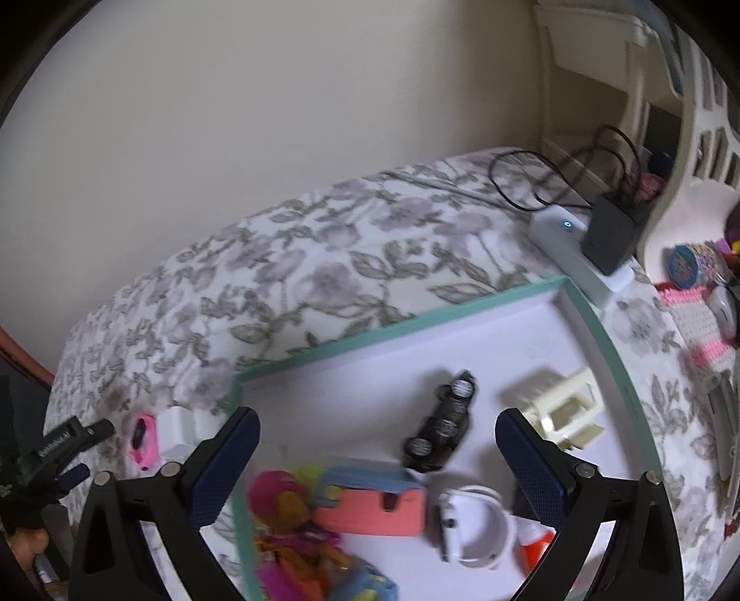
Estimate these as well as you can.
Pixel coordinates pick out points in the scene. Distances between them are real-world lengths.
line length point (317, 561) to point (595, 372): 9.5 in.
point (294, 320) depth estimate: 10.6 in.
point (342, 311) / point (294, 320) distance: 2.0 in.
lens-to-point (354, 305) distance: 10.3 in.
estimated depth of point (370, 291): 10.4 in.
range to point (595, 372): 6.8 in.
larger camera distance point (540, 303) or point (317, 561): Point (540, 303).
